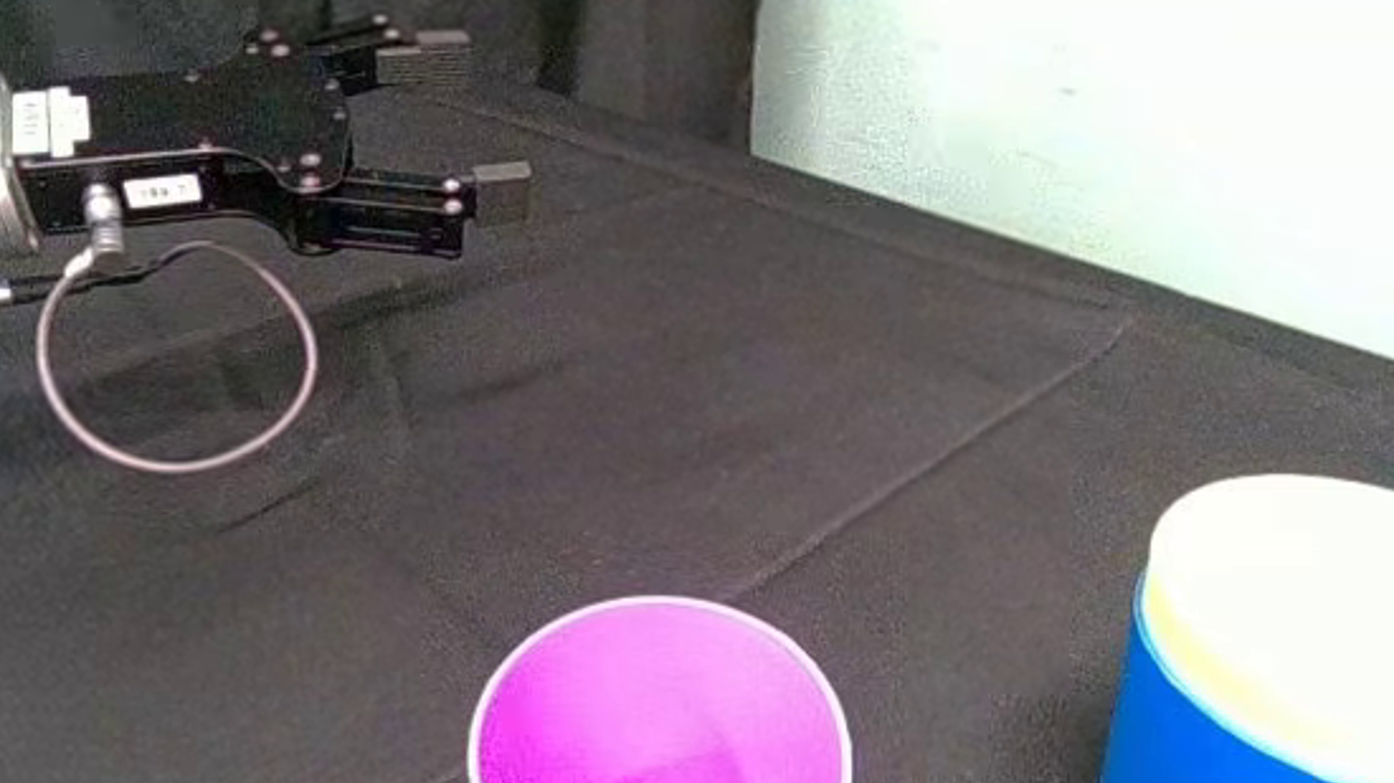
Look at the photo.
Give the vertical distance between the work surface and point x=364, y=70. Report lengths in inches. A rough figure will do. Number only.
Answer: 5
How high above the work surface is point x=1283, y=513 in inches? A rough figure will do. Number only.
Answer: 4
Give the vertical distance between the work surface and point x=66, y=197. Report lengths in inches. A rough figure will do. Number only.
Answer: 4
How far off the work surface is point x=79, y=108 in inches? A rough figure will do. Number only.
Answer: 5
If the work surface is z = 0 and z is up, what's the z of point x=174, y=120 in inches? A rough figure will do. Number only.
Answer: 5
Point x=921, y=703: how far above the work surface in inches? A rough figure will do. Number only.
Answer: 0
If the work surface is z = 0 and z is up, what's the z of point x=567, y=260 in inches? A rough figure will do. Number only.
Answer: 0
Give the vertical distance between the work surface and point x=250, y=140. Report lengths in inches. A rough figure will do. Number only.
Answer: 5
